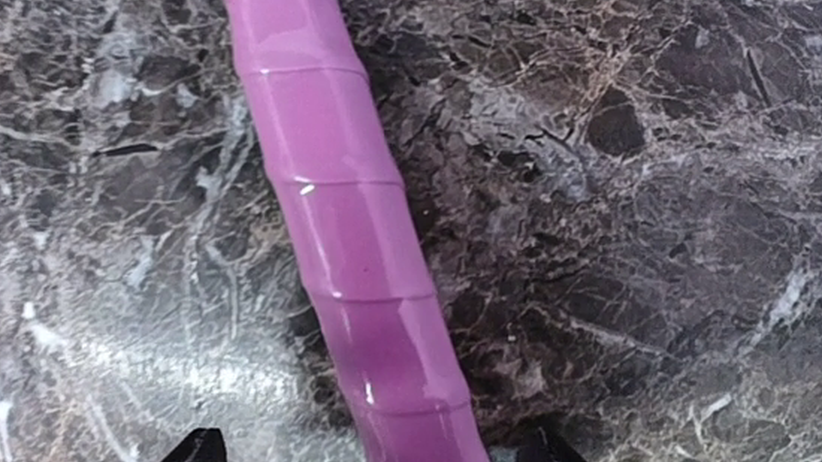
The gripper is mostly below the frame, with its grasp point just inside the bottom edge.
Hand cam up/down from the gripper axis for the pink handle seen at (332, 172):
up
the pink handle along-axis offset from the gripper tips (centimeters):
3.1
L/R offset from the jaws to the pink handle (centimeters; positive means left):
+0.8
